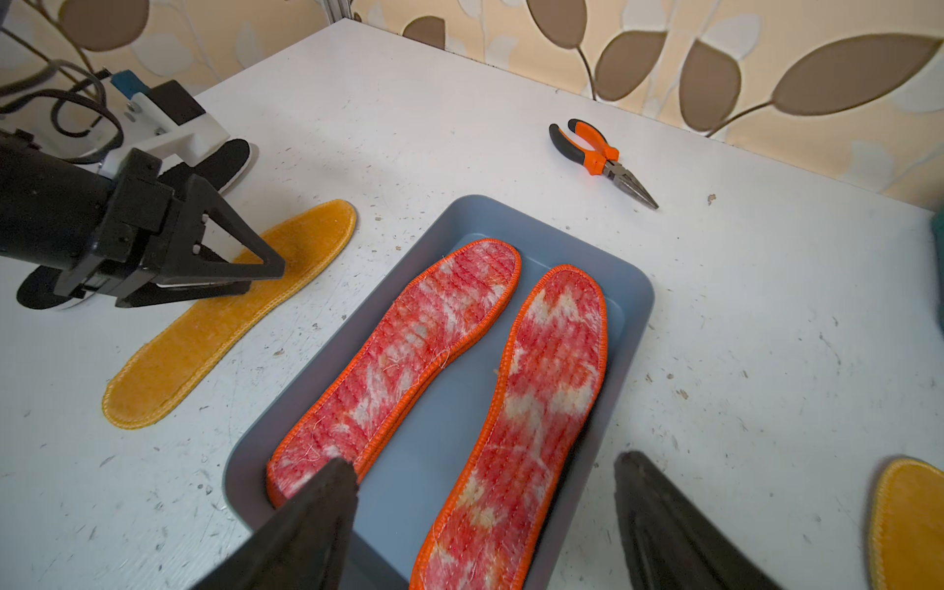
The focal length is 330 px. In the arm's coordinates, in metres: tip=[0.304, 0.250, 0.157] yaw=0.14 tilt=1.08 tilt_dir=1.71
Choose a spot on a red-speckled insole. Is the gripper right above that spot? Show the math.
Red-speckled insole: pixel (447, 308)
Where the gripper would land: (481, 510)
Gap right in the picture ≈ -0.027 m
Gap up in the picture ≈ 0.131 m
Picture right, in the arm's axes = (cos(yaw), sin(yaw)) = (cos(0.14), sin(0.14)) = (0.990, 0.140)
Picture up, in the arm's axes = (-sin(yaw), cos(yaw)) = (-0.140, 0.990)
Move = gap right * picture right + gap up * picture up = -0.027 * (0.990, 0.140) + 0.131 * (-0.140, 0.990) = (-0.045, 0.126) m
Goal = tip + move = (0.304, 0.250) + (-0.045, 0.126) = (0.259, 0.376) m
Length of the move = sqrt((-0.045)^2 + 0.126^2) = 0.134 m
Lined up (within 0.02 m)? 0.134 >= 0.02, so no
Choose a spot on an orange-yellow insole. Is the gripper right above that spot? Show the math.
Orange-yellow insole: pixel (165, 369)
Where the gripper would land: (481, 510)
Gap right in the picture ≈ -0.246 m
Gap up in the picture ≈ 0.086 m
Picture right, in the arm's axes = (cos(yaw), sin(yaw)) = (cos(0.14), sin(0.14)) = (0.990, 0.140)
Picture up, in the arm's axes = (-sin(yaw), cos(yaw)) = (-0.140, 0.990)
Move = gap right * picture right + gap up * picture up = -0.246 * (0.990, 0.140) + 0.086 * (-0.140, 0.990) = (-0.256, 0.051) m
Goal = tip + move = (0.304, 0.250) + (-0.256, 0.051) = (0.048, 0.301) m
Length of the move = sqrt((-0.256)^2 + 0.051^2) = 0.261 m
Lined up (within 0.02 m)? 0.261 >= 0.02, so no
